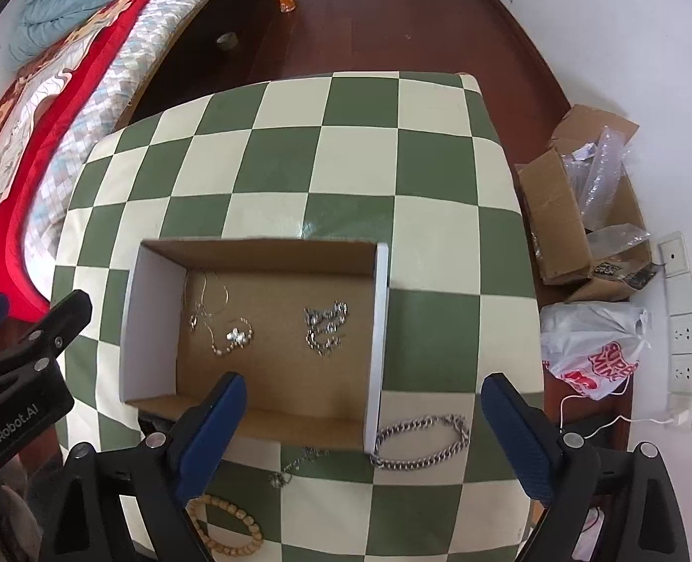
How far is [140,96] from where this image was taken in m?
0.461

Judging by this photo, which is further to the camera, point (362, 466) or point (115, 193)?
point (115, 193)

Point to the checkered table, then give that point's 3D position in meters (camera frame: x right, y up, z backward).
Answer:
[287,163], at (-0.057, 0.113, -0.274)

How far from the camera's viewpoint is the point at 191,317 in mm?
246

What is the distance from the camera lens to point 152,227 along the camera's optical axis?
0.896 ft

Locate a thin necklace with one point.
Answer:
(237,337)

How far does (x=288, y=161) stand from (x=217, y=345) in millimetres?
180

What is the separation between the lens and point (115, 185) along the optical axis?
0.295m

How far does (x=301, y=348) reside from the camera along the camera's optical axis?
23.4cm

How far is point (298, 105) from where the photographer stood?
11.46 inches

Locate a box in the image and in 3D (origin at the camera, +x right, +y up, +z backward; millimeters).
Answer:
[133,301], at (-157, -14, -185)

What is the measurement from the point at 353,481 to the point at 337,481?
0.045ft

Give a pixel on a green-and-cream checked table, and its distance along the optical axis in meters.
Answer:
(415, 173), 0.261 meters

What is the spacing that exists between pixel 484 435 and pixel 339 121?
0.322 metres

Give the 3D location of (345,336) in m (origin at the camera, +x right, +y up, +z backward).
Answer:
(-0.001, -0.043, -0.234)

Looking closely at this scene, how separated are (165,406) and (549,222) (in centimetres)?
73.5

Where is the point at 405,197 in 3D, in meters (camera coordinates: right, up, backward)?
(0.051, 0.073, -0.256)

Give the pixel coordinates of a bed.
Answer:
(44, 104)

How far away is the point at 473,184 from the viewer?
10.06 inches

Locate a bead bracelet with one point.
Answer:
(227, 524)

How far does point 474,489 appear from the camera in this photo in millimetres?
197

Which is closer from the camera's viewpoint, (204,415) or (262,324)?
(204,415)

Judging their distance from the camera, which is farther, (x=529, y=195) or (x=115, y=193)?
(x=529, y=195)
